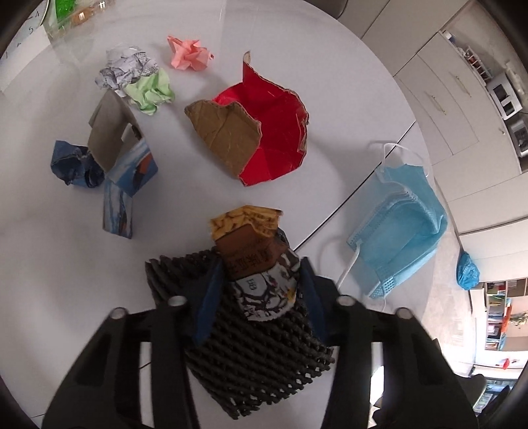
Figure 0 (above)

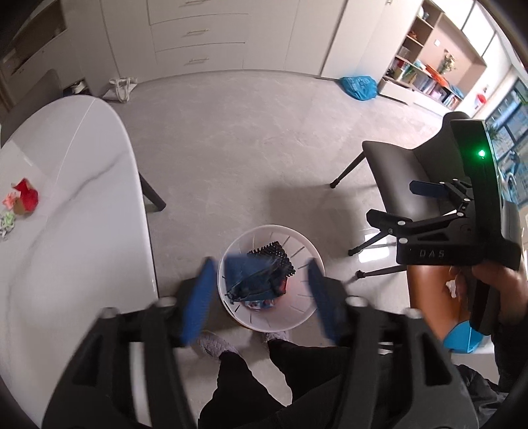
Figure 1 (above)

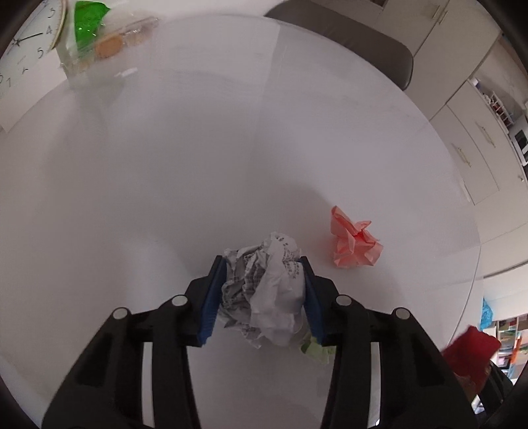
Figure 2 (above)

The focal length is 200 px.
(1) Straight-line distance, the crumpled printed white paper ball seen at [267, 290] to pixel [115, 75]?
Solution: 13.2 inches
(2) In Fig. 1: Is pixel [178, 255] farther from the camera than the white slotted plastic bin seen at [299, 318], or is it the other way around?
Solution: pixel [178, 255]
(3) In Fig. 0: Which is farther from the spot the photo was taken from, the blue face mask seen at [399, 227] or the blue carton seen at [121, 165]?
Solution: the blue face mask
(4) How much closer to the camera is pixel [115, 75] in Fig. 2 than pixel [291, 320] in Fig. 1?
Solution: 10.5 inches
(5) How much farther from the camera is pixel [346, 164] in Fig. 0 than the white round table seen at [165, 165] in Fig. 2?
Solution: 1.2 inches
